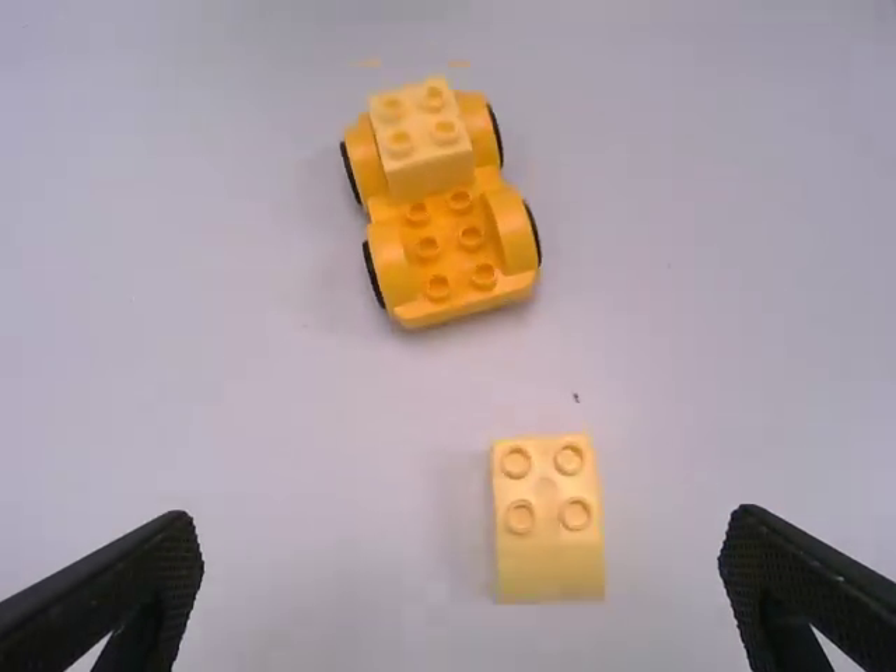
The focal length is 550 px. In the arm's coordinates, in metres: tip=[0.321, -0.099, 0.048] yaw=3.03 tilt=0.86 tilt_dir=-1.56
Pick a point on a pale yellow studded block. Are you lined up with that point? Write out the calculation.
Pale yellow studded block: pixel (549, 514)
Spot straight below the gripper: (496, 550)
Error right in the image: about 0.016 m
Error up in the image: about 0.010 m
Image right, in the arm's axes = (cos(yaw), sin(yaw)) = (cos(3.03), sin(3.03)) = (-0.994, 0.111)
Image up, in the arm's axes = (-sin(yaw), cos(yaw)) = (-0.111, -0.994)
Move = error right * image right + error up * image up = 0.016 * (-0.994, 0.111) + 0.010 * (-0.111, -0.994) = (-0.017, -0.008) m
Target = tip + move = (0.321, -0.099) + (-0.017, -0.008) = (0.304, -0.107) m
Length of the move = sqrt((-0.017)^2 + (-0.008)^2) = 0.019 m
Lined up (within 0.02 m)? 0.019 < 0.02, so yes
